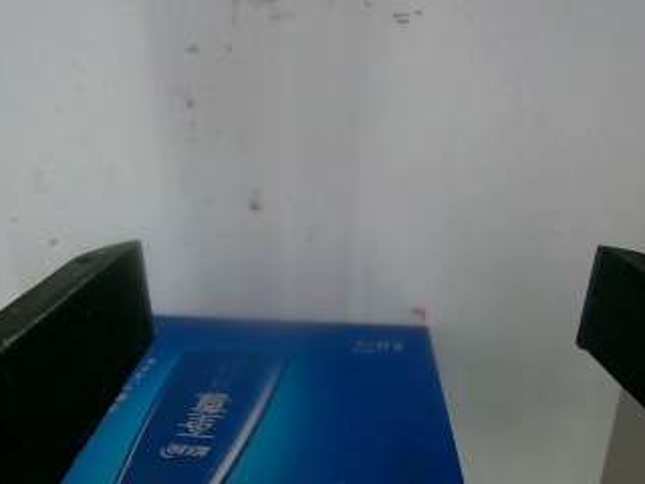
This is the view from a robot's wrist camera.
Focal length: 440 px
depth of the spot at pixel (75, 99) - 28 centimeters
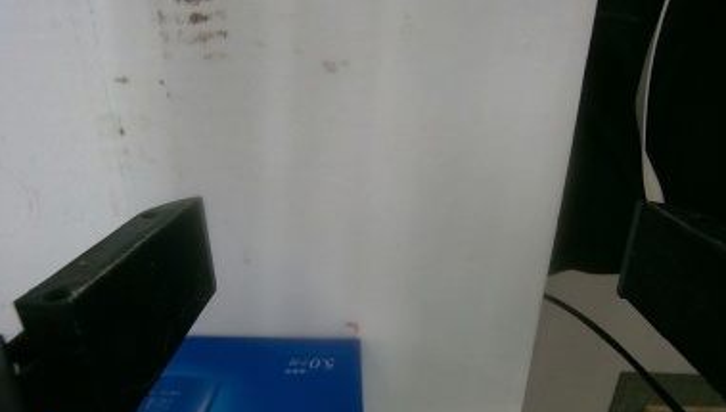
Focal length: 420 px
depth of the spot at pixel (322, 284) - 30 centimeters
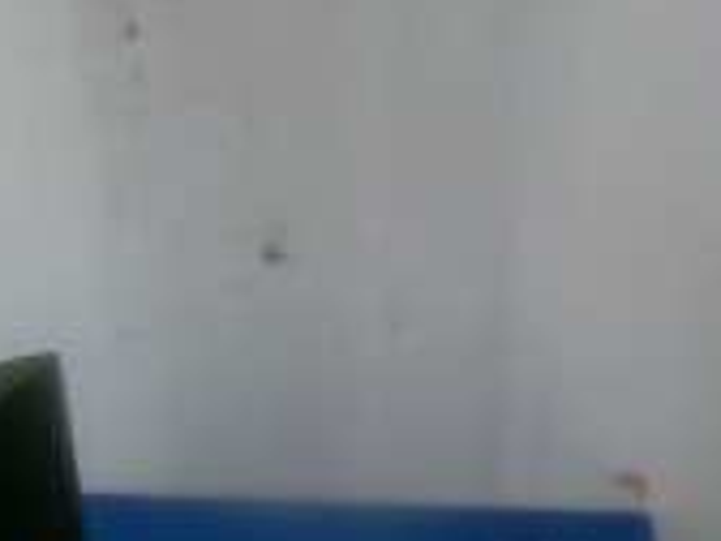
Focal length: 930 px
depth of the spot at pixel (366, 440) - 30 centimeters
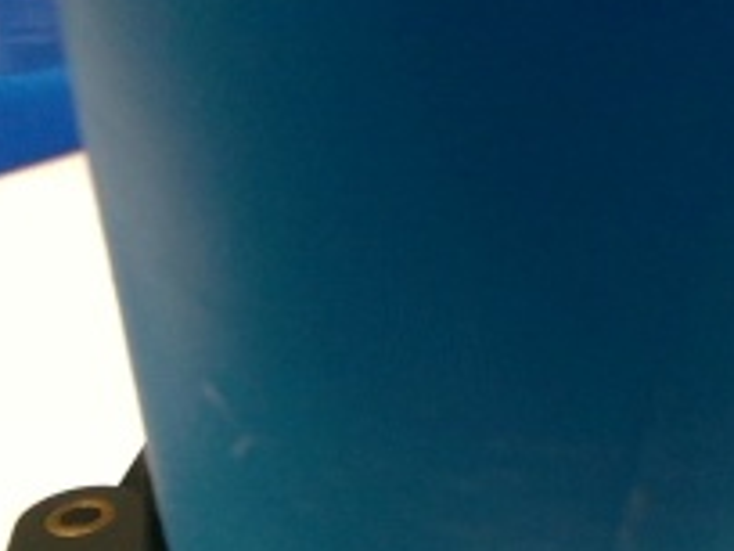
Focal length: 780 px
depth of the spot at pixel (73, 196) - 36 centimeters
